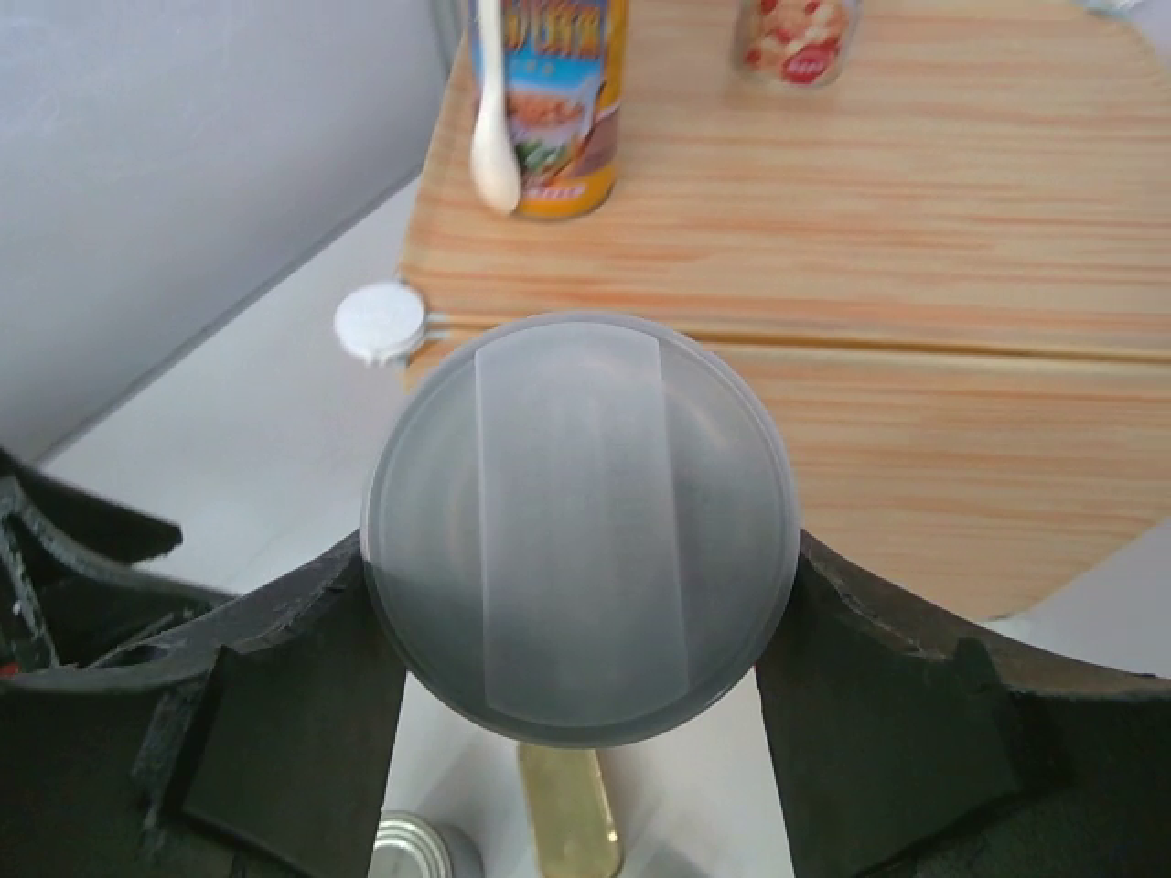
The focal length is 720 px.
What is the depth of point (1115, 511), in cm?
38.7
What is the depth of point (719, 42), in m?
0.421
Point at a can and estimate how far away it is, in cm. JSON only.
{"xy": [562, 44], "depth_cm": 26.1}
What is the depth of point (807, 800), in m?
0.103
